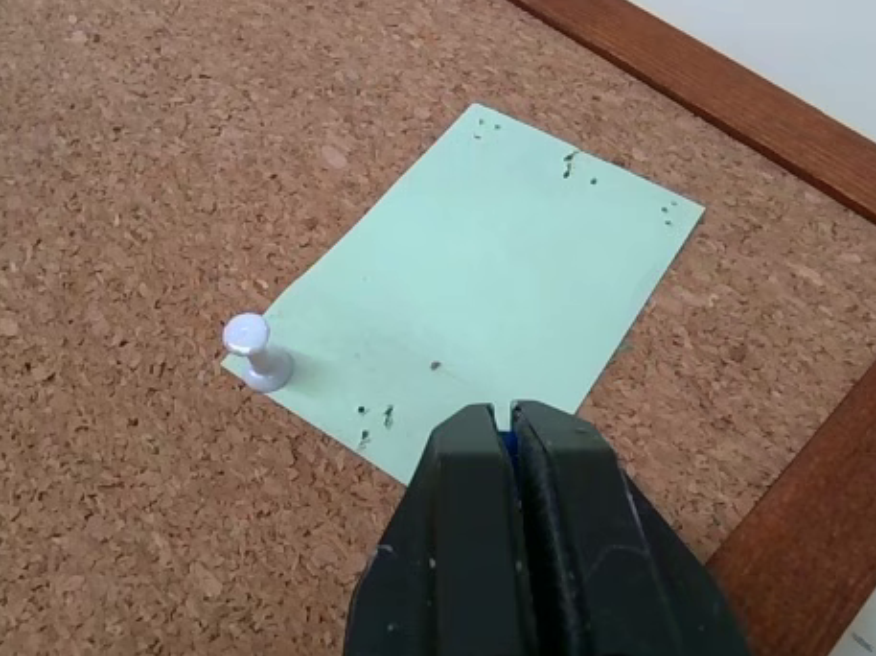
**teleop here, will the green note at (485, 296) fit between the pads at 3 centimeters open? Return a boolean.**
False

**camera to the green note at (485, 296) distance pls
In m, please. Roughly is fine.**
0.12 meters

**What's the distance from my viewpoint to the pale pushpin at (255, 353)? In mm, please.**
105 millimeters

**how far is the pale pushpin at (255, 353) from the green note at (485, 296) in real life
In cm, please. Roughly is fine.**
4 centimeters

